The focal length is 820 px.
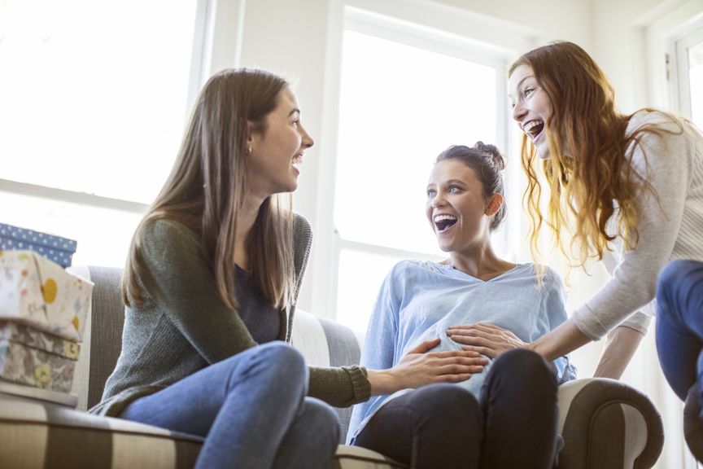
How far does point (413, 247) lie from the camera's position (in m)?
3.29

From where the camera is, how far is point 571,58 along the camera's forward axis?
2.01 m

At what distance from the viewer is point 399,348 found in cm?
200

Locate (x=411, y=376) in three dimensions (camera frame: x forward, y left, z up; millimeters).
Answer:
(1726, -125, -297)

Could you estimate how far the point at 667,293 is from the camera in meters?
1.42

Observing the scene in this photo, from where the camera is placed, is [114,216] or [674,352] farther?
[114,216]

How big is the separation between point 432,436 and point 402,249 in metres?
1.79

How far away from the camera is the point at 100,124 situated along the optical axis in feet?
9.32

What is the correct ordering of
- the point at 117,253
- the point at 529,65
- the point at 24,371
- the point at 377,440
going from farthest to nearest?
the point at 117,253, the point at 529,65, the point at 377,440, the point at 24,371

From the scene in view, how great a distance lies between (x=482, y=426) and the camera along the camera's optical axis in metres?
1.51

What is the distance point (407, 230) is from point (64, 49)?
144 cm

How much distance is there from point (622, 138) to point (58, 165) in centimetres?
180

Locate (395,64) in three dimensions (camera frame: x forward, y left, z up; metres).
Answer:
(3.46, -0.18, 0.71)

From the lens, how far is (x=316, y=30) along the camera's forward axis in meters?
3.12

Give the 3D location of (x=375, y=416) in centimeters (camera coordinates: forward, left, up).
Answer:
(166, -5, -37)

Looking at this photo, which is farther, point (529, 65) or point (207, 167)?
point (529, 65)

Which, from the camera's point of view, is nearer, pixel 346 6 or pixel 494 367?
pixel 494 367

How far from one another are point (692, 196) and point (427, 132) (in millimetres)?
1747

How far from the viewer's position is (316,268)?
9.77 ft

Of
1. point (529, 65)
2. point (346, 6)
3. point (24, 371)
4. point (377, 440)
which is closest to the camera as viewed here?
point (24, 371)

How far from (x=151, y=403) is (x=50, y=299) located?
25cm

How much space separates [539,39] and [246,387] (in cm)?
283

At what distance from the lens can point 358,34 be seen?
3.41m
